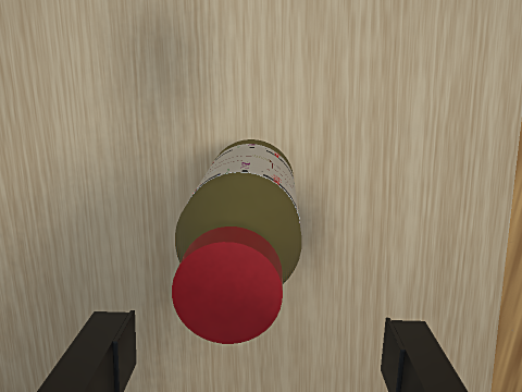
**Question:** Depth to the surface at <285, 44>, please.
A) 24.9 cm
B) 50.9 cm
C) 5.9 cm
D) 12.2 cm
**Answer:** A

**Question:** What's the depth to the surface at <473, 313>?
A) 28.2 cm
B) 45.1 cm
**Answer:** A

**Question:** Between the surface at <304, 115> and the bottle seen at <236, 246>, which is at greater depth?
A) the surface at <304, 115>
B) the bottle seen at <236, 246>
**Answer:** A

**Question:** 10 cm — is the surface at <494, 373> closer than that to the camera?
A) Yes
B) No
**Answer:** B

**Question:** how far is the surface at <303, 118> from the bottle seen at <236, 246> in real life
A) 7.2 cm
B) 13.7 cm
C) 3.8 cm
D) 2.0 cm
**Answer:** B

